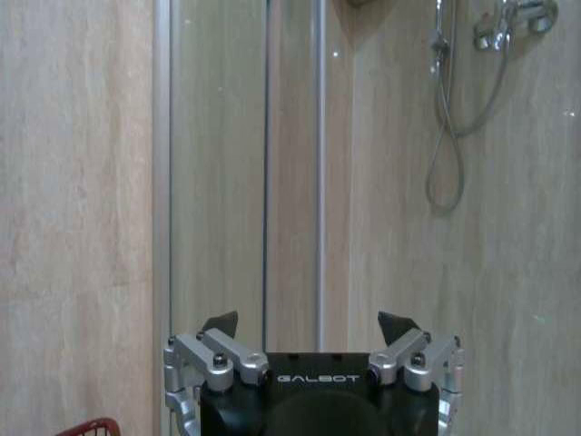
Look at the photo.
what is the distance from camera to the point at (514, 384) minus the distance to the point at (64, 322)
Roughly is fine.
30 centimeters
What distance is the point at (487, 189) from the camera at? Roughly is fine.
96 centimeters
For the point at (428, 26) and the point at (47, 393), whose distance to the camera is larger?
The point at (428, 26)
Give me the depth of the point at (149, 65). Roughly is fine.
70 centimeters
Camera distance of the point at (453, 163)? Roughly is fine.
103 centimeters
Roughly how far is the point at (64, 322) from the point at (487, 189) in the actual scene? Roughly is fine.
118 centimeters
